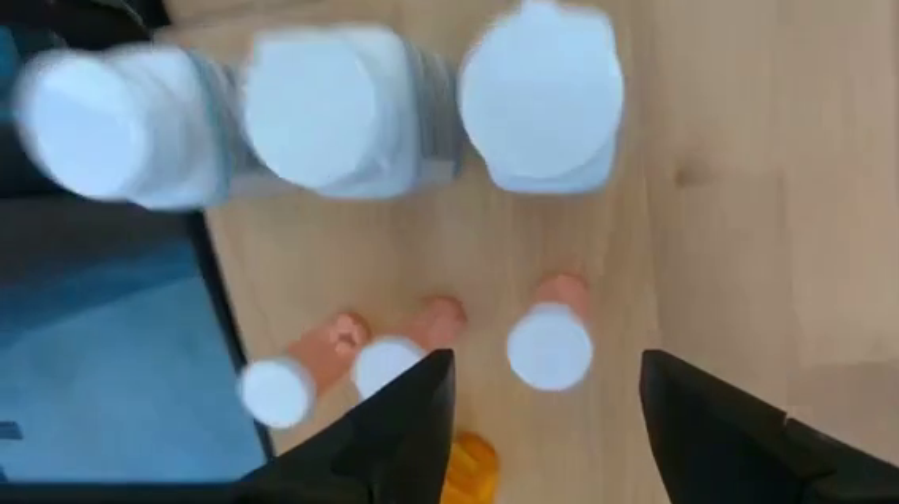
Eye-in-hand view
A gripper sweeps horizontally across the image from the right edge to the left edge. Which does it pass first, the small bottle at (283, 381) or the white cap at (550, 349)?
the white cap

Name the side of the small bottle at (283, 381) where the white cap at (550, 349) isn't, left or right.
left

